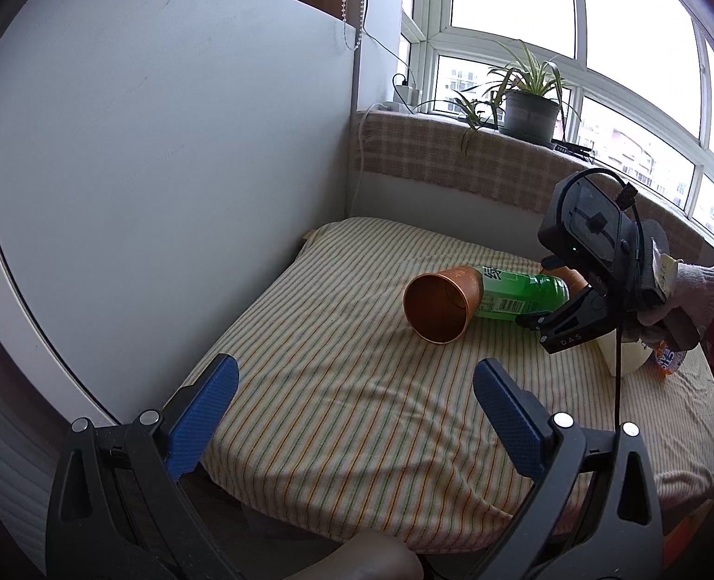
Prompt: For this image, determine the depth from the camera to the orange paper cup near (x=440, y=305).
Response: 30.3 cm

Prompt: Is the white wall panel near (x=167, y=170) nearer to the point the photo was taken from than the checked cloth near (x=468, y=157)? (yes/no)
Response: yes

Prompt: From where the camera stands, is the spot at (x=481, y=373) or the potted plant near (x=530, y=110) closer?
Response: the spot at (x=481, y=373)

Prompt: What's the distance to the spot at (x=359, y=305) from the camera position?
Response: 31.7 cm

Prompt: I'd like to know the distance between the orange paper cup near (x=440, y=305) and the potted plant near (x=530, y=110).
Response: 50.8 cm

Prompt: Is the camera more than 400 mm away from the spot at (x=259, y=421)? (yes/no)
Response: no

